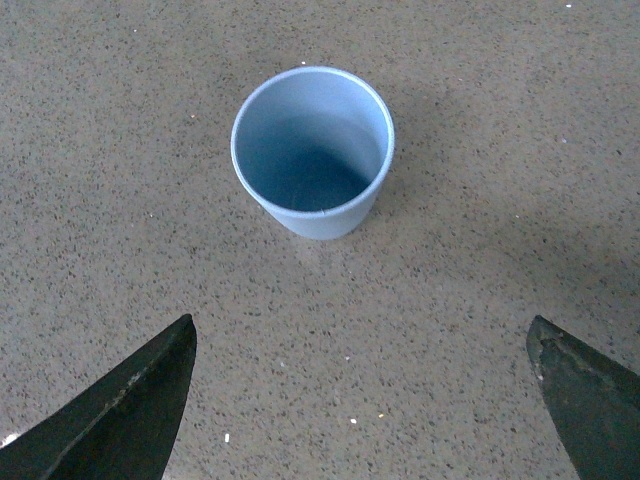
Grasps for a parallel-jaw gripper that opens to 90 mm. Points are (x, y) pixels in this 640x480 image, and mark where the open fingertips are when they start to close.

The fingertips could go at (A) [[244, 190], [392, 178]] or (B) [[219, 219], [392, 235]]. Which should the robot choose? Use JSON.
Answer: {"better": "A", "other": "slips"}

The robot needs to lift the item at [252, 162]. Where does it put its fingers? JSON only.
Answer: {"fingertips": [[246, 196], [391, 176]]}

